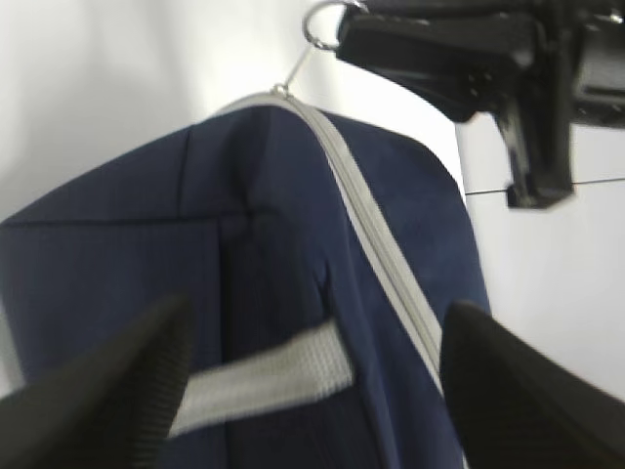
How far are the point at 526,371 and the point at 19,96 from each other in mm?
302

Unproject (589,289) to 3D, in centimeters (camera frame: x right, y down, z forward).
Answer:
(40.0, 10.3, 70.2)

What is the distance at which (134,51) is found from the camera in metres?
0.340

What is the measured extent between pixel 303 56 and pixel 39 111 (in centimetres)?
25.3

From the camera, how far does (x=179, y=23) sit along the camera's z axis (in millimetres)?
372

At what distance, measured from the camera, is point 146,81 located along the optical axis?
0.344m

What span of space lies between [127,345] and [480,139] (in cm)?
74.2

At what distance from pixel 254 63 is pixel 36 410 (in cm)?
39.3

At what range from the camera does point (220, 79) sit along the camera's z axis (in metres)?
0.395

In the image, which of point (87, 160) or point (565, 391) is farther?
point (87, 160)

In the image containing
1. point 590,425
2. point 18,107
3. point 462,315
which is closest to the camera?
point 590,425

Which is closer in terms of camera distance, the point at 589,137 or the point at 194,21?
the point at 194,21

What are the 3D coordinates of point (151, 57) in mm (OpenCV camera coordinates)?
(-116, -117, 350)

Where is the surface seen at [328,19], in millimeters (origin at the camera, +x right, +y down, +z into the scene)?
(17, -211, 513)

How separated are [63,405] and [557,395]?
0.243 feet

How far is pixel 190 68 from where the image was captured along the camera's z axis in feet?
1.229

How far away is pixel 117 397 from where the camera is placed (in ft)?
0.254

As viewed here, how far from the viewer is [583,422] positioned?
6.8 centimetres

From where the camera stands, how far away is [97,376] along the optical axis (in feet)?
0.259

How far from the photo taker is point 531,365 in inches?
3.30

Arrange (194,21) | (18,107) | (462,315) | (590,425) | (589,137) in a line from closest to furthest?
(590,425) → (462,315) → (18,107) → (194,21) → (589,137)

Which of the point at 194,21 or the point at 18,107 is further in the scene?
the point at 194,21

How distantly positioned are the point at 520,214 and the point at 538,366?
715 millimetres
